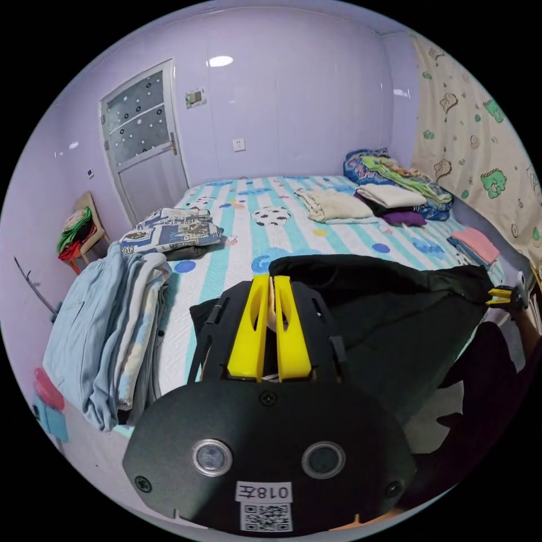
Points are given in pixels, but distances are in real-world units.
### Tell me the distance between the spot at (368,213) and the spot at (219,187).
Roughly 1.30 m.

### what depth is the spot at (206,182) at
Around 1.52 m.

### Is it more than 3 m from the camera to the spot at (192,178)? (yes/no)
No.

### distance camera the spot at (334,174)
The camera is 1.64 m from the spot at (334,174).

### Does the spot at (159,236) or the spot at (219,187) sit farther from the camera?
The more distant is the spot at (219,187).

### How far does the spot at (304,206) lie from the point of view of this shot?
It's about 0.91 m away.

### I want to know how far the spot at (368,213) is from the camera.
0.78 m from the camera.

### What's the length of the vector from the spot at (206,182) to the spot at (159,236)?
My estimate is 1.38 m.

